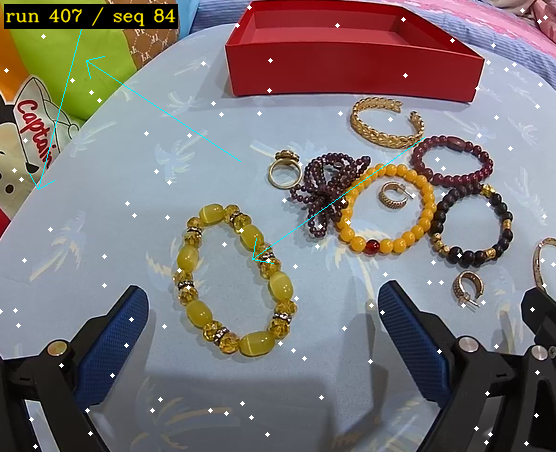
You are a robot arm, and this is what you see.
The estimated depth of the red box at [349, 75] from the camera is 8.6 in.
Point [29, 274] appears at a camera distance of 5.3 in.
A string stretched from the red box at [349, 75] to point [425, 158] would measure 3.8 in.
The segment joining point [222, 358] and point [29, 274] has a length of 5.4 in.
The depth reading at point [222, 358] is 4.5 in.
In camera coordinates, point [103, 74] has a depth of 10.3 in.
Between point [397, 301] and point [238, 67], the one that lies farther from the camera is point [238, 67].
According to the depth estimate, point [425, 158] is 7.2 in from the camera.
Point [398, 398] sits 3.9 in from the camera.
